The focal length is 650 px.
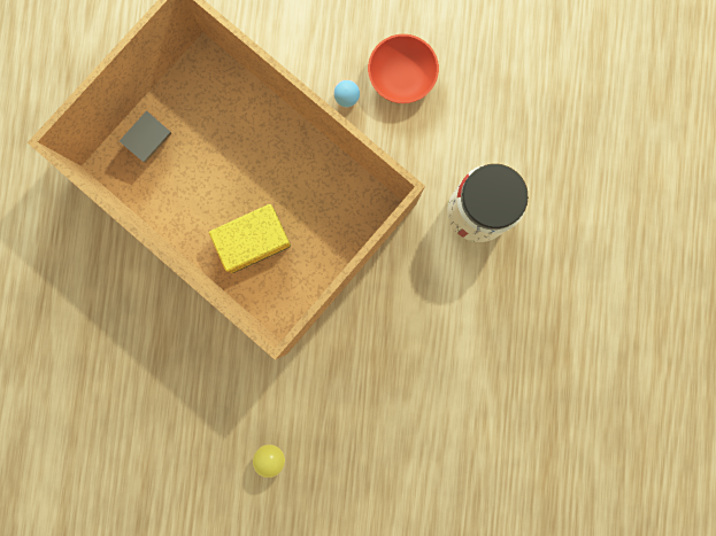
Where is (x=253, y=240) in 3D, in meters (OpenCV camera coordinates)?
(-0.131, -0.035, 0.813)

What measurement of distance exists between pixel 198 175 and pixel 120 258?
151mm

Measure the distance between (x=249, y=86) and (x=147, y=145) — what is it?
0.157 meters

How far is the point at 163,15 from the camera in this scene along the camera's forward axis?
77.3 centimetres

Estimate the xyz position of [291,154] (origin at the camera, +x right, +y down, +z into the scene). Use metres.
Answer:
(-0.089, -0.151, 0.860)

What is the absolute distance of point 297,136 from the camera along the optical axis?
86.2cm

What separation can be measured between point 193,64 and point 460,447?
617 millimetres

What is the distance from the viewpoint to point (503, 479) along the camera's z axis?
2.714 feet

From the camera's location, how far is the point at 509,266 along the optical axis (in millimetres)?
849

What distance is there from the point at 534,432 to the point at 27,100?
2.639 ft

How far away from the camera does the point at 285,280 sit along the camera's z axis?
84.6 cm

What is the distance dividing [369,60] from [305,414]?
0.468 meters

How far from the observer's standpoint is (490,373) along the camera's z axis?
838 millimetres

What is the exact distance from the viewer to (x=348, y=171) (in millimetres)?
858

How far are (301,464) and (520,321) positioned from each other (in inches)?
13.28

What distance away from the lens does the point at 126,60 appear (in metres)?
0.775

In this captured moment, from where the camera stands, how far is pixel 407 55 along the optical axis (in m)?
0.867

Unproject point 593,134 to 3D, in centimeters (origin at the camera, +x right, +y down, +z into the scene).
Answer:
(31.4, -17.8, 86.3)
